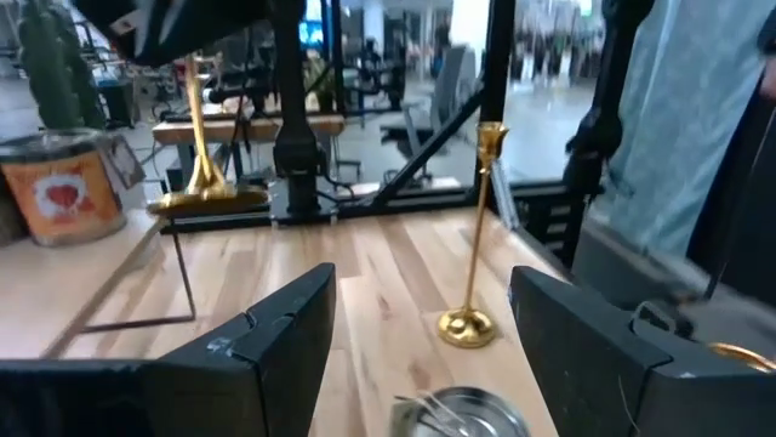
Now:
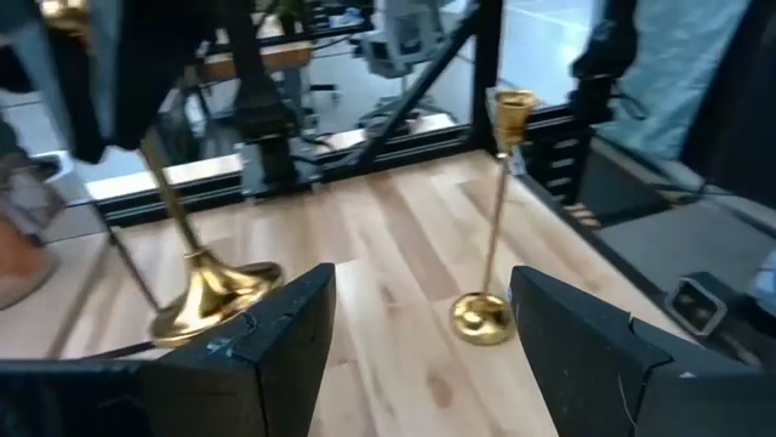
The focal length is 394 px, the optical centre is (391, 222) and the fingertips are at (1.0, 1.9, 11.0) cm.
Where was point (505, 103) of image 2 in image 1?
[485, 128]
